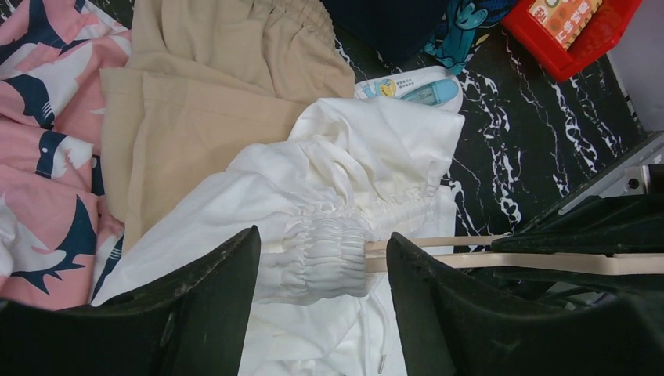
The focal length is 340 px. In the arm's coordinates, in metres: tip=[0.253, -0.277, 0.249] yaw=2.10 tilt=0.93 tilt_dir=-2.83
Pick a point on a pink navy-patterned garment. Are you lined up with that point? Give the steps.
Pink navy-patterned garment: pixel (63, 41)
Spot straight below the gripper: (314, 229)
Error right in the image ≈ -0.190 m
Error up in the image ≈ 0.159 m
Image right, in the arm's axes = (cos(yaw), sin(yaw)) = (cos(2.10), sin(2.10)) = (-0.505, 0.863)
Image up, in the arm's axes = (-sin(yaw), cos(yaw)) = (-0.863, -0.505)
Move = error right * image right + error up * image up = -0.190 * (-0.505, 0.863) + 0.159 * (-0.863, -0.505) = (-0.041, -0.244) m
Target = tip + move = (0.253, -0.277) + (-0.041, -0.244) = (0.212, -0.521) m
Distance to move = sqrt((-0.041)^2 + (-0.244)^2) = 0.247 m
Lined up (within 0.02 m)? 0.247 >= 0.02, so no
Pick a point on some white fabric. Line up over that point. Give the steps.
White fabric: pixel (360, 182)
Spot straight below the gripper: (314, 229)
Error right in the image ≈ 0.074 m
Error up in the image ≈ 0.030 m
Image right, in the arm's axes = (cos(yaw), sin(yaw)) = (cos(2.10), sin(2.10)) = (-0.505, 0.863)
Image up, in the arm's axes = (-sin(yaw), cos(yaw)) = (-0.863, -0.505)
Move = error right * image right + error up * image up = 0.074 * (-0.505, 0.863) + 0.030 * (-0.863, -0.505) = (-0.063, 0.049) m
Target = tip + move = (0.253, -0.277) + (-0.063, 0.049) = (0.190, -0.228) m
Distance to move = sqrt((-0.063)^2 + 0.049^2) = 0.080 m
Lined up before moving (within 0.02 m)? 0.080 >= 0.02, so no
